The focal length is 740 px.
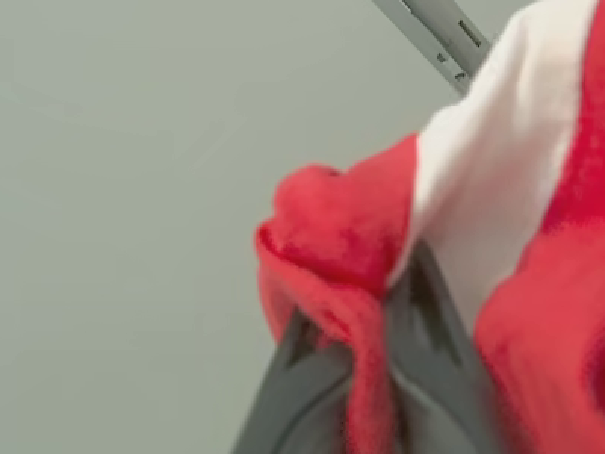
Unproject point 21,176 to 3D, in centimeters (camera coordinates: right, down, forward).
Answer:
(-18.5, -3.4, 49.8)

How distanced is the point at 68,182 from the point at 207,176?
0.107m

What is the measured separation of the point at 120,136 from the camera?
1.778 feet

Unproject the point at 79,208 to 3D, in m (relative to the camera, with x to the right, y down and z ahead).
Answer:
(-0.152, -0.014, 0.517)

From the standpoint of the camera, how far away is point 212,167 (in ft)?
1.902

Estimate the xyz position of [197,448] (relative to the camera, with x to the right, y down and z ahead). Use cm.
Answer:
(-7.4, 16.0, 53.9)

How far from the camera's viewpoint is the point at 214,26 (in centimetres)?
60.0

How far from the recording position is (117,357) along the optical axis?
51.7cm

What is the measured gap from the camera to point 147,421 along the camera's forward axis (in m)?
0.523

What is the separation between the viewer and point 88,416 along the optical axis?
0.501 metres

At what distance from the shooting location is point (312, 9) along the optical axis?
0.658 m

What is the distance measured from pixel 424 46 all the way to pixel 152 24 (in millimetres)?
287

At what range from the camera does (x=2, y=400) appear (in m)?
0.473

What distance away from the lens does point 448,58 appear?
746mm
